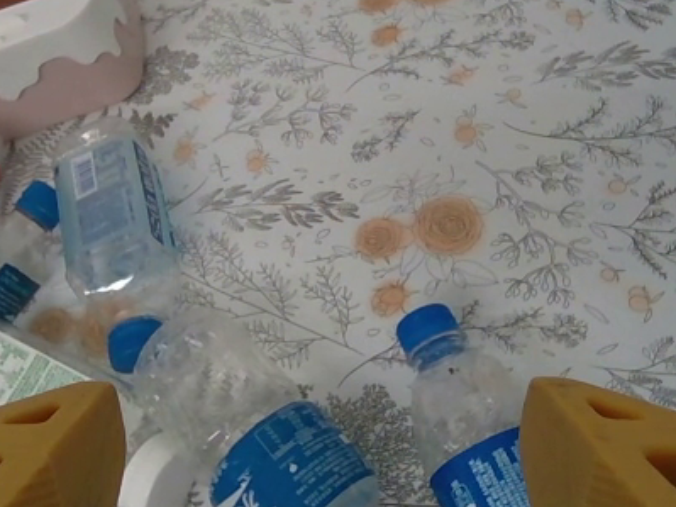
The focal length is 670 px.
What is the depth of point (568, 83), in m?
0.42
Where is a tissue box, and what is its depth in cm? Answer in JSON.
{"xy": [21, 36], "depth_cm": 45.0}
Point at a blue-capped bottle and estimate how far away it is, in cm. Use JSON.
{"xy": [295, 494], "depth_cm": 27.0}
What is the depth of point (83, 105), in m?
0.50
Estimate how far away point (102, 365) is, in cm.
39.3
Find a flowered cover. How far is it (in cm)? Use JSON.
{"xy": [559, 121], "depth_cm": 40.8}
